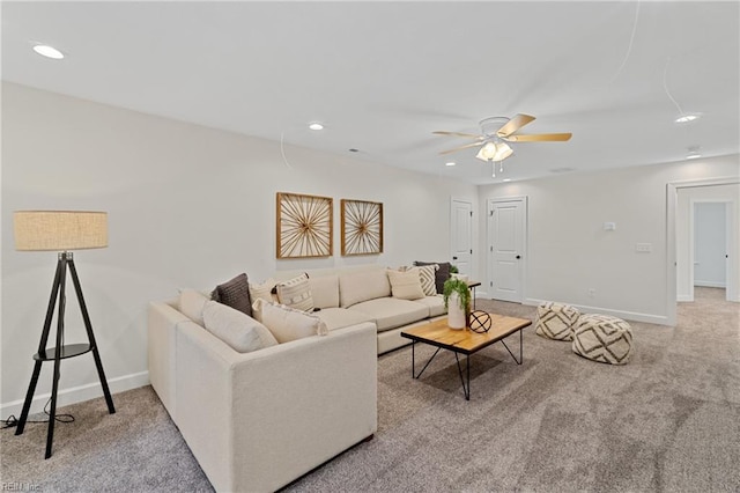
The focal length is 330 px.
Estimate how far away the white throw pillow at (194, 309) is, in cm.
242.1
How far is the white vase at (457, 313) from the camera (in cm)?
314.6
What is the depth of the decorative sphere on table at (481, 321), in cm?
333.0
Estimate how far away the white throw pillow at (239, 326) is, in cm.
177.7
